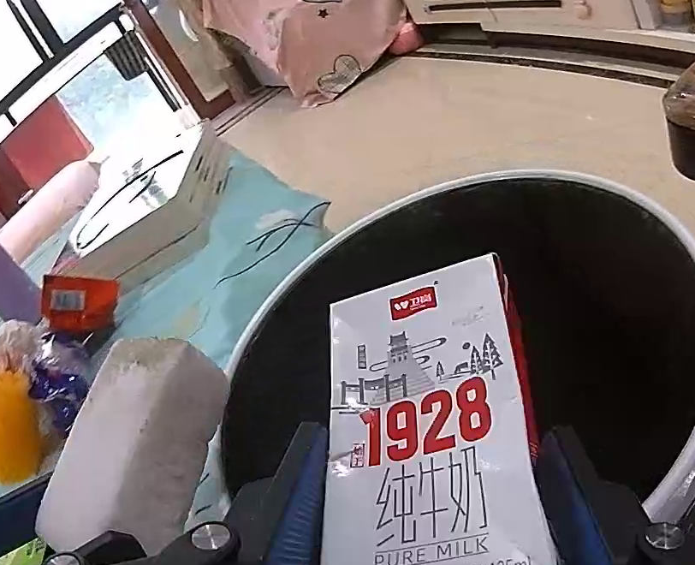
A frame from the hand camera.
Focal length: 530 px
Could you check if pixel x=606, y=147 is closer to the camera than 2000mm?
yes
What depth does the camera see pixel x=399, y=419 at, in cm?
It's 11.0cm away.
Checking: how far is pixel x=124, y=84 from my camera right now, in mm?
The camera is 2988mm from pixel x=124, y=84.
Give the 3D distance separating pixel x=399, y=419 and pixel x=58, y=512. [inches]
About 4.0in.
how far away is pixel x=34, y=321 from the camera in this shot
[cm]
I'd estimate 47.9cm.
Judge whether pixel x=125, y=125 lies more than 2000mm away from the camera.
yes
